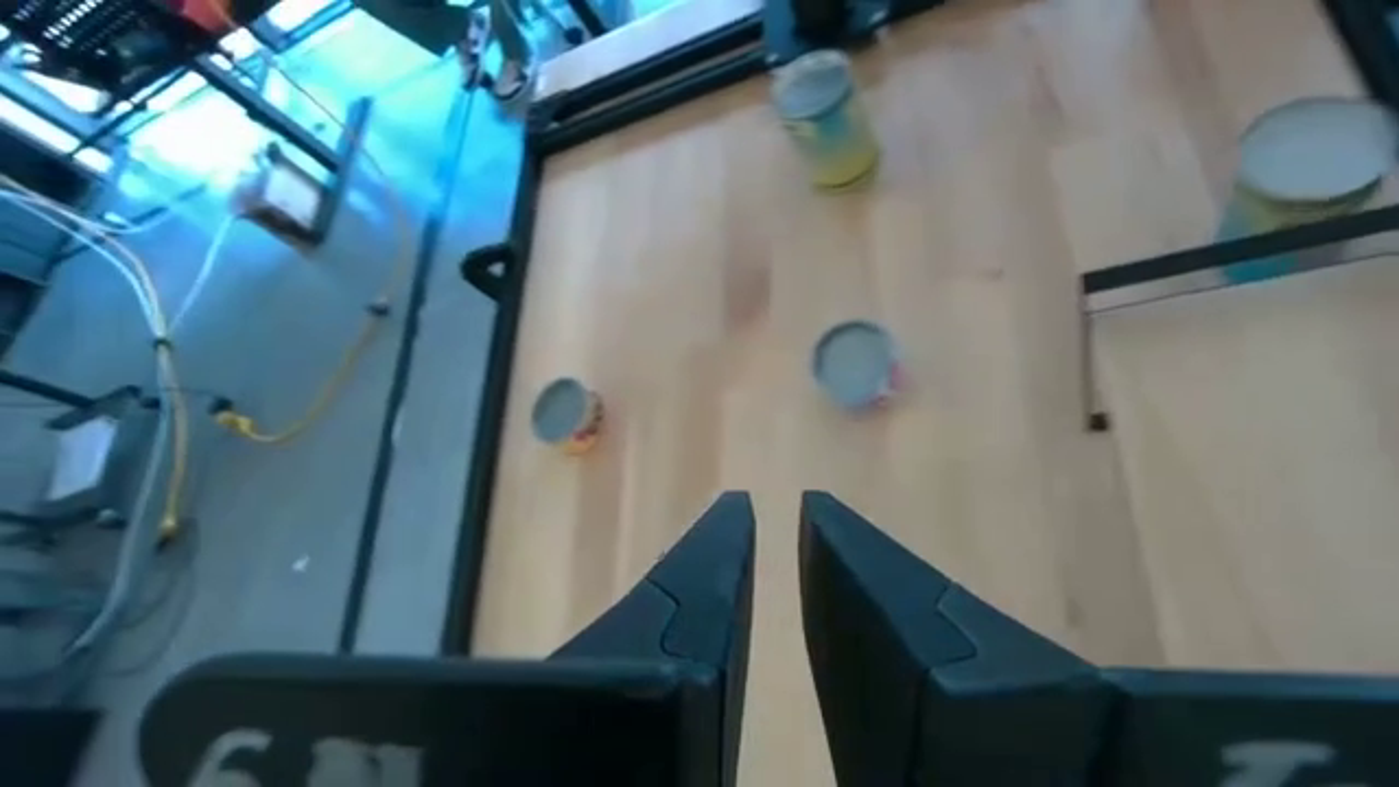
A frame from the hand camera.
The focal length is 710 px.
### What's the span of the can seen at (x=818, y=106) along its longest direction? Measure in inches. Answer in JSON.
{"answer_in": 4.4}

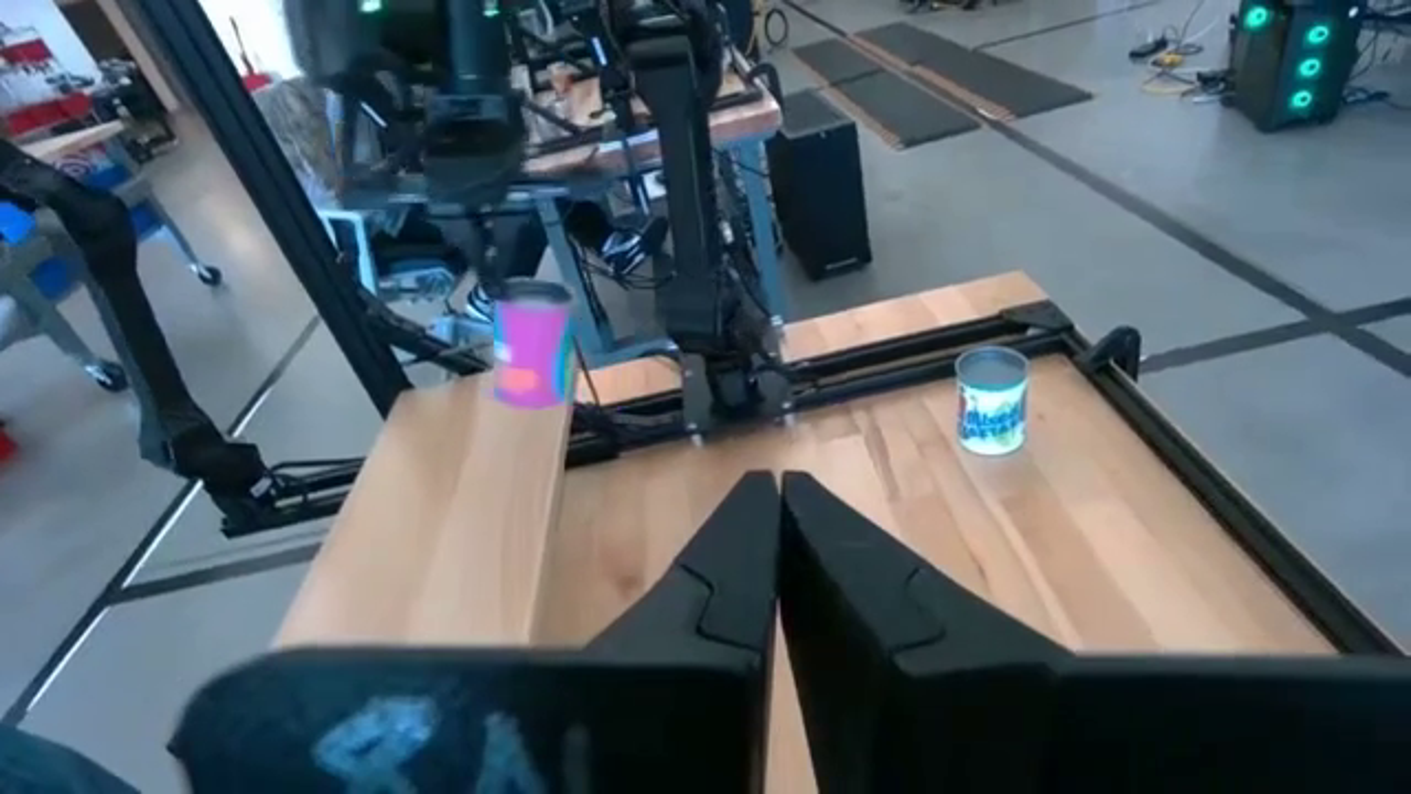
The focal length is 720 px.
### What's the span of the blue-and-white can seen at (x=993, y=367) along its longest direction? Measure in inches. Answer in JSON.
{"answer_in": 4.1}

